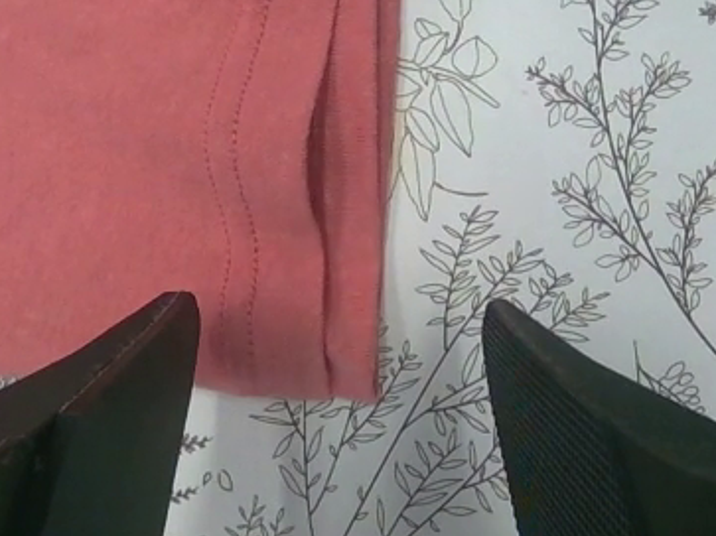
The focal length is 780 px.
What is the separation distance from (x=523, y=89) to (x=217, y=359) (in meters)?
0.09

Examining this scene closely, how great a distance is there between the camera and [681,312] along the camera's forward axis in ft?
0.57

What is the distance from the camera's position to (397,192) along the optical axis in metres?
0.17

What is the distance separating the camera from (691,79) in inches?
6.66

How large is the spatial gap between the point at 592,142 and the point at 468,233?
0.112 ft

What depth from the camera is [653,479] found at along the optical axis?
0.227 ft

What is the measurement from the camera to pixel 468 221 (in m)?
0.17

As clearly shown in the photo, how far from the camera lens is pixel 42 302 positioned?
17.9 centimetres

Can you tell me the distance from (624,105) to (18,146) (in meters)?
0.14

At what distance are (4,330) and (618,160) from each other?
146 mm

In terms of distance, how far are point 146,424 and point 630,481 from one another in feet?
0.23

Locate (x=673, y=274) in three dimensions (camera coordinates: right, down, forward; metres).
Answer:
(0.070, 0.001, 0.174)

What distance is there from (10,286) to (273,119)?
7.3 centimetres

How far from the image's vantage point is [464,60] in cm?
17.0

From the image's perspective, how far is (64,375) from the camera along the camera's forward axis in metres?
0.10

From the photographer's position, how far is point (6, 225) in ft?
0.58

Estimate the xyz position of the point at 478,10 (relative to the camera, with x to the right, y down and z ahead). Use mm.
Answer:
(27, -57, 169)

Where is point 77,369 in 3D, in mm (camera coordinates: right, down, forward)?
(-37, 13, 102)
